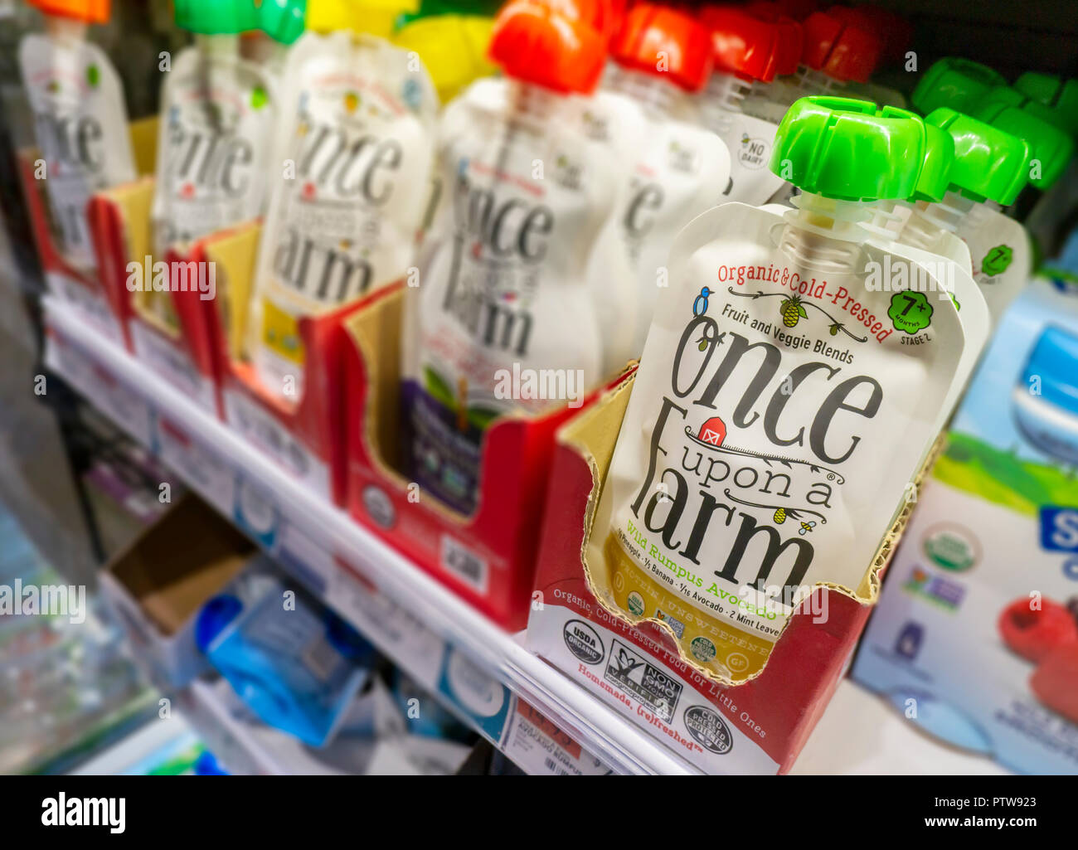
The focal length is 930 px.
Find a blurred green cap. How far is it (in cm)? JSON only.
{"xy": [983, 157], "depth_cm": 22.4}
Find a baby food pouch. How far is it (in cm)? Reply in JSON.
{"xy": [777, 404], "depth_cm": 24.0}
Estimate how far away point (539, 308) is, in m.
0.367
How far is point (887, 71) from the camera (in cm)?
23.2
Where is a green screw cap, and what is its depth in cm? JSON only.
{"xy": [850, 149], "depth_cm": 20.2}
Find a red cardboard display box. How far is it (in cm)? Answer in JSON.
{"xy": [651, 653], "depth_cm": 26.2}
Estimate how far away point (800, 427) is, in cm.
24.0
